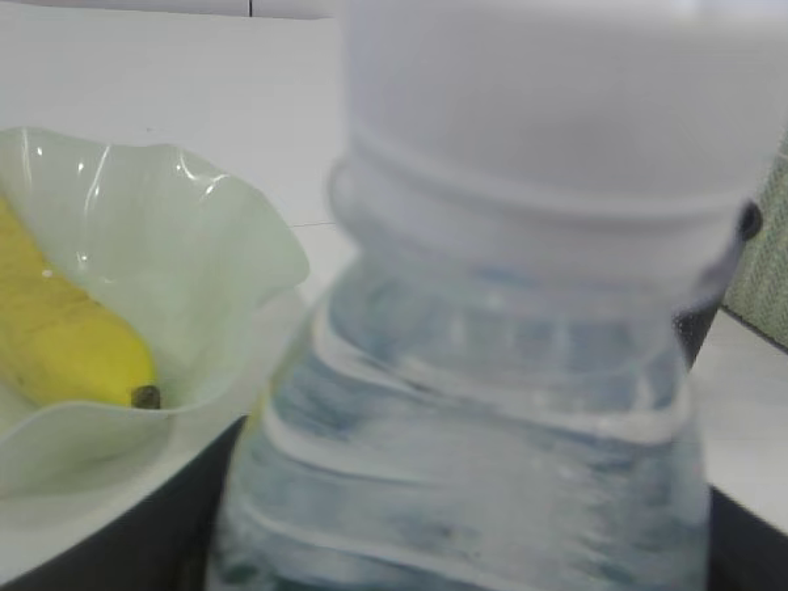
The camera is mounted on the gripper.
Q1. How far is the banana at pixel (66, 347) in front of your fingers, counting only the direction they point (centimetres)? No need to be exact.
A1. 7 centimeters

Q2. Which side of the fingers is the banana at pixel (66, 347) on, and how far over (centimetres)? No need to be exact.
A2. left 11 centimeters

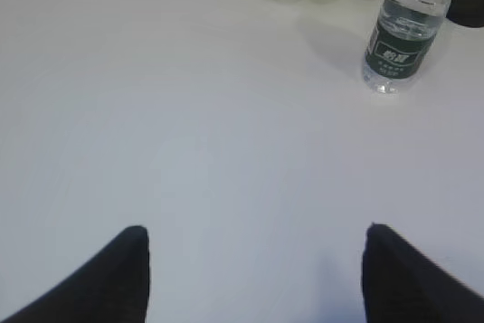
Q3. How far is the bottle at pixel (417, 1) in front of your fingers, counting only the direction they point (centimetres)? No need to be exact.
A3. 32 centimeters

Q4. Which side of the fingers is the bottle at pixel (417, 1) on, and how far over (centimetres)? No need to be exact.
A4. right 15 centimeters

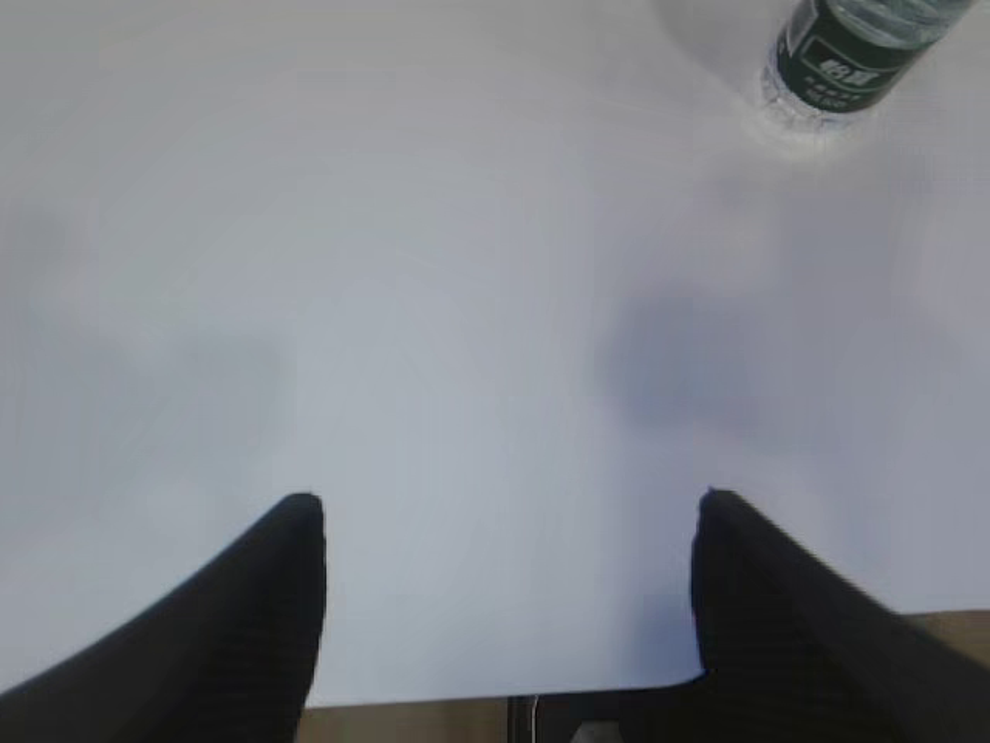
Q5. How far is the bottle at pixel (840, 54) in front of your fingers, counting only the direction they point (centimetres)? No need to be exact.
A5. 25 centimeters

Q6. Which side of the fingers is the bottle at pixel (840, 54) on, and how far over (centimetres)? No need to be exact.
A6. right 14 centimeters

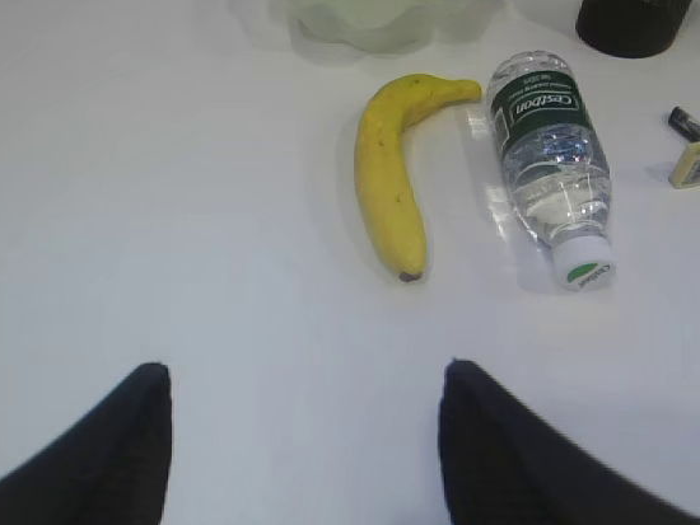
Q7. How far is the banana at pixel (410, 98) in front of your fingers, counting only the direction they point (centimetres)? No need to be exact.
A7. 38 centimeters

Q8. Which side of the fingers is the banana at pixel (410, 98) on, and how far over (centimetres)? No need to be exact.
A8. right 8 centimeters

